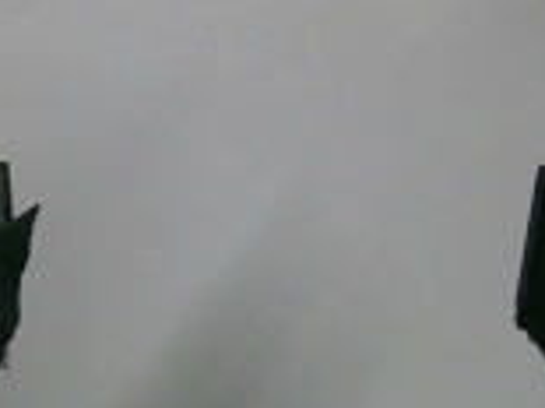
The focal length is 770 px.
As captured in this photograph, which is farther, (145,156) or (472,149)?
(472,149)

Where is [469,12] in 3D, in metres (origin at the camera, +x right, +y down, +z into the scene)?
(0.070, -0.069, 0.279)

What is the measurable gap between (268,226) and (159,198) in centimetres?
3.1

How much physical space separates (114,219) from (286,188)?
0.05 meters

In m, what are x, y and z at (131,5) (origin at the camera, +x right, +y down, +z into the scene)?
(-0.046, -0.064, 0.240)

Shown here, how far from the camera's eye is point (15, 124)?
0.675 feet

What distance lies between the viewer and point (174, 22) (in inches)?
9.48

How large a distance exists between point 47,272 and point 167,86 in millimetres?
70

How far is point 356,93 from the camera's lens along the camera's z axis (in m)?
0.24

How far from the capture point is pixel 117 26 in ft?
0.77

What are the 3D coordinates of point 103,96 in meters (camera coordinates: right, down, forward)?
(-0.049, -0.031, 0.218)

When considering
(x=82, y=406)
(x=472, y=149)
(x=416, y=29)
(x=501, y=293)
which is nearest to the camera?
(x=82, y=406)

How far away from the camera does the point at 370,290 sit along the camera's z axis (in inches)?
8.14

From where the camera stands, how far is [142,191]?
0.20 meters

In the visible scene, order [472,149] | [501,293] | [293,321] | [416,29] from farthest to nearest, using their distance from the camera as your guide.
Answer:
[416,29]
[472,149]
[501,293]
[293,321]

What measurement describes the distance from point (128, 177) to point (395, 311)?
0.08 meters

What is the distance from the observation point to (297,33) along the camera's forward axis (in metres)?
0.25

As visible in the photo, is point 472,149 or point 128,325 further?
point 472,149

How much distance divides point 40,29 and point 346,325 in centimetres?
12.5

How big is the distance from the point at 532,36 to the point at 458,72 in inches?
1.56

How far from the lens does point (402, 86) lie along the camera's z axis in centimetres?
25.1

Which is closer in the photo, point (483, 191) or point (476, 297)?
point (476, 297)

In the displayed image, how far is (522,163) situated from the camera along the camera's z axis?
24.5 cm
